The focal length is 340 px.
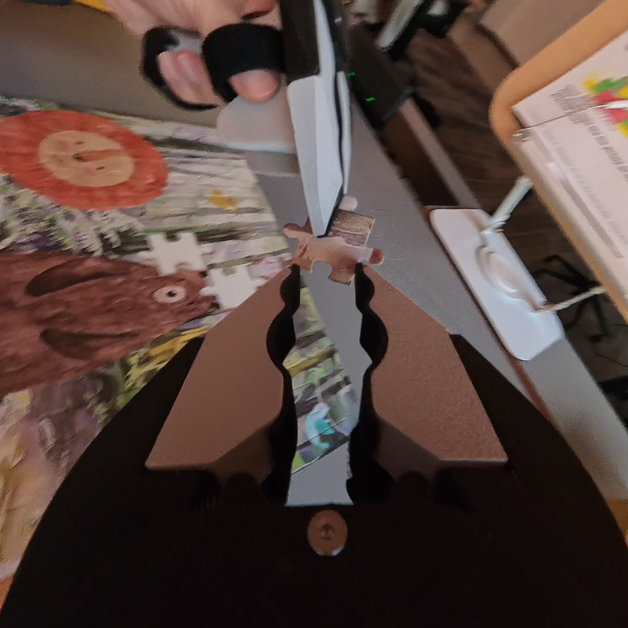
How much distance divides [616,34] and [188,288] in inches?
17.70

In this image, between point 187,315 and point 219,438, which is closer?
point 219,438

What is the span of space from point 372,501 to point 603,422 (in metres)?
0.40

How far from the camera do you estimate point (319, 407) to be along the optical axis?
0.802 feet

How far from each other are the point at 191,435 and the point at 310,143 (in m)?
0.12

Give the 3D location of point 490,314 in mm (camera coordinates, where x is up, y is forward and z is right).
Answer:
(0, 403, 218)

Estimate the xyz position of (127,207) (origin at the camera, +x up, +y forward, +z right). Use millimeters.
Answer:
(75, 240, -129)

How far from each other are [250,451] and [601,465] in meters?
0.49

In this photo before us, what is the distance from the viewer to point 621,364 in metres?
2.22

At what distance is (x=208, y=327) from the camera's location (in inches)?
9.10

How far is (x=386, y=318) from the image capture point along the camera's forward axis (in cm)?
10.0

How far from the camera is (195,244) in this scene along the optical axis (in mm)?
253

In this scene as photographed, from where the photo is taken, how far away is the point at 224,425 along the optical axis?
7.3cm

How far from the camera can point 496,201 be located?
8.151ft

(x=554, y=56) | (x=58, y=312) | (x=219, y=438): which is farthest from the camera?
(x=554, y=56)

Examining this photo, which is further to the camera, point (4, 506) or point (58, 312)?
point (58, 312)

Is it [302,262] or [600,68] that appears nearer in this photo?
[302,262]

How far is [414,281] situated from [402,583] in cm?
34.0

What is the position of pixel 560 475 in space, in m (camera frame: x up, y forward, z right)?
(-0.029, 0.060, 0.045)

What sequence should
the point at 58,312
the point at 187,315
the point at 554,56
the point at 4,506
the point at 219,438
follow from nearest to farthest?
the point at 219,438 → the point at 4,506 → the point at 58,312 → the point at 187,315 → the point at 554,56

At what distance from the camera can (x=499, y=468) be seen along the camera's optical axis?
0.06 meters

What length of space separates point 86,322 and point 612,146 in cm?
44.7

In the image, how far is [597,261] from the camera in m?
0.30
